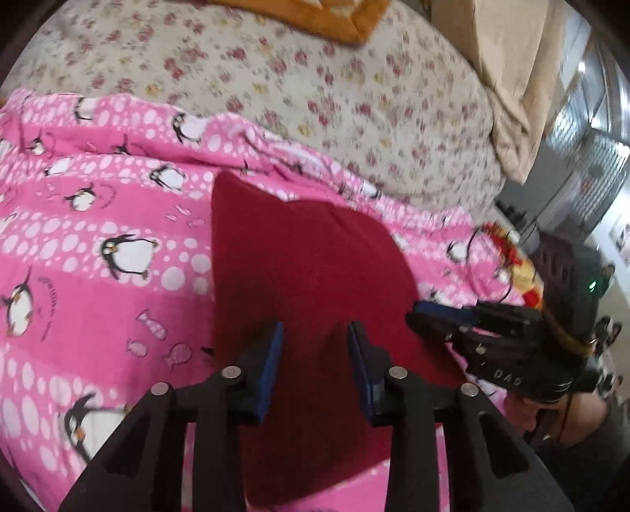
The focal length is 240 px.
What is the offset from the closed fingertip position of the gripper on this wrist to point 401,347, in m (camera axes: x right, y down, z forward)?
(0.064, 0.027, 0.034)

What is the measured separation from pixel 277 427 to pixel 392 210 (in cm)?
43.6

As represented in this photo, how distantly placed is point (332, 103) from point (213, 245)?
0.355m

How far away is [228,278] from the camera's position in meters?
0.140

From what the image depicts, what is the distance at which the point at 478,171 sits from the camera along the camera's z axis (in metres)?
0.559

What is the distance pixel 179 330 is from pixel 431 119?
616 mm

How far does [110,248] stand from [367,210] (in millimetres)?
387

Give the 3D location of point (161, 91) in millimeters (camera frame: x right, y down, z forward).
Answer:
(-225, -251, 231)

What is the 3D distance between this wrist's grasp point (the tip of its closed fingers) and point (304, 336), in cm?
0.8

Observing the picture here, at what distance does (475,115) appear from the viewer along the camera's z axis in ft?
1.522

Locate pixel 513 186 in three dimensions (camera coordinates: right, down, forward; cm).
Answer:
(80.8, -31.7, 70.5)

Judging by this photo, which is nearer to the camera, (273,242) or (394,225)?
(273,242)

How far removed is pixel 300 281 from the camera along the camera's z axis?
15.6 cm

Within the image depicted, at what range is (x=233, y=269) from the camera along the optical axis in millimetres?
144

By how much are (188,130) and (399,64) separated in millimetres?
424

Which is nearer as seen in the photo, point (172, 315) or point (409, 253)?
point (172, 315)

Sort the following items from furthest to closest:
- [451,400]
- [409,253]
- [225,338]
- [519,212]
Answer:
[519,212], [409,253], [225,338], [451,400]

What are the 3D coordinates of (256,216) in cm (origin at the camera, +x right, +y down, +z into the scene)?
(-4.6, -3.7, 18.0)

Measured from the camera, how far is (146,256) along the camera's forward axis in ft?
0.518

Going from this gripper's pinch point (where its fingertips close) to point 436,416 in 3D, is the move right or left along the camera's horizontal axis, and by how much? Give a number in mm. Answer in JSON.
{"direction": "right", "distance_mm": 40}

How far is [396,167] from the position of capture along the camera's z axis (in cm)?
43.8

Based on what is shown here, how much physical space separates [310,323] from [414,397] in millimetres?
83

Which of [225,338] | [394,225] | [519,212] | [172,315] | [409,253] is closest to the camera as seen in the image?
[225,338]

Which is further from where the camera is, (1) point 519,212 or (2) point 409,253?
(1) point 519,212

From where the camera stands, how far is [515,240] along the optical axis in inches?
22.14

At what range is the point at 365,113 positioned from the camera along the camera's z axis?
39.0 cm

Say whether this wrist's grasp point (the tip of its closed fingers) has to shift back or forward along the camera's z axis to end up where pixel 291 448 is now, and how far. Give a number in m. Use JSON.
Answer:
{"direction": "back", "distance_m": 0.042}
